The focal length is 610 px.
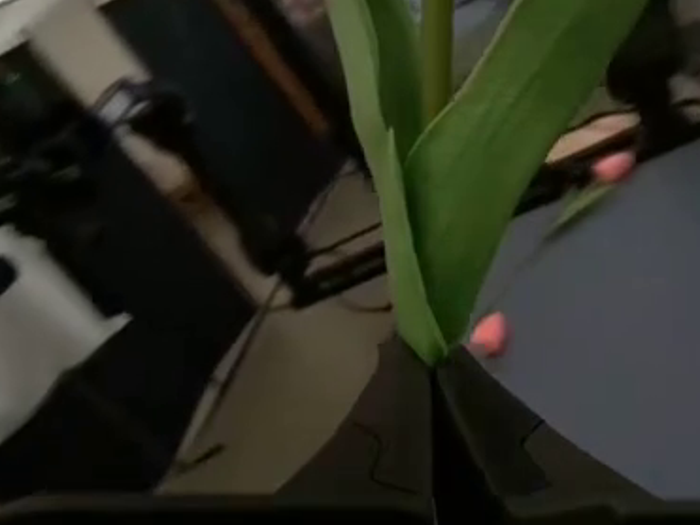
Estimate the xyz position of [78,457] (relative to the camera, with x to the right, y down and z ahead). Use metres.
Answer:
(-1.003, 0.723, 2.291)

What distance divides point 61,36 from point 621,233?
321.1cm

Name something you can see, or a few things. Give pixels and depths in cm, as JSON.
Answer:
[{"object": "long leaves", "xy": [517, 129], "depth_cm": 10.2}]

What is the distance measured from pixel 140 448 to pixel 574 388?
2.316m

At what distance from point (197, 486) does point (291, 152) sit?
2137 mm

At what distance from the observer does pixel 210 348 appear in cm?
301.7

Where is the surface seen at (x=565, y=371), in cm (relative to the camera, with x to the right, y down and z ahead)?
(20.9, 10.5, 58.9)

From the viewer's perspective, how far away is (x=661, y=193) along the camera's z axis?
708 millimetres

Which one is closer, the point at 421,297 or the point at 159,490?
the point at 421,297

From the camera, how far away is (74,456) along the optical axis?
89.77 inches

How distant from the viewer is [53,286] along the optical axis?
2.371 metres

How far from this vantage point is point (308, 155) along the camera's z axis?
3.967 metres

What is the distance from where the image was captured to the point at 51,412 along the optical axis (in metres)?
2.255

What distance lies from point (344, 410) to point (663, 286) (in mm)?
1727

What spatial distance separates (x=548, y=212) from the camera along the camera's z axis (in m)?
0.828

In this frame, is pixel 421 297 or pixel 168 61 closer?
pixel 421 297

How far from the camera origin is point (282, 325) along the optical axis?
3.097 metres

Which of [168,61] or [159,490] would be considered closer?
[159,490]
